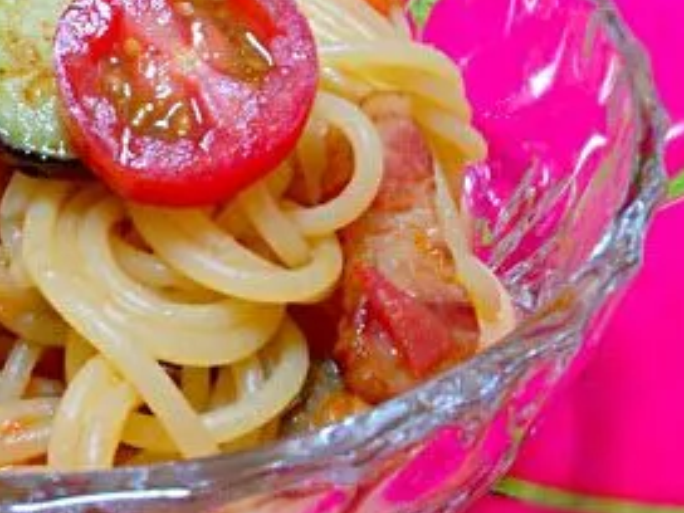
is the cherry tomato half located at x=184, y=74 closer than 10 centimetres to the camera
No.

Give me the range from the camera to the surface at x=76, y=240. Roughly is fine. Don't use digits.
Thirty centimetres.

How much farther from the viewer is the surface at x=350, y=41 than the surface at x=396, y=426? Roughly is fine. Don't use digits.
Seven centimetres.

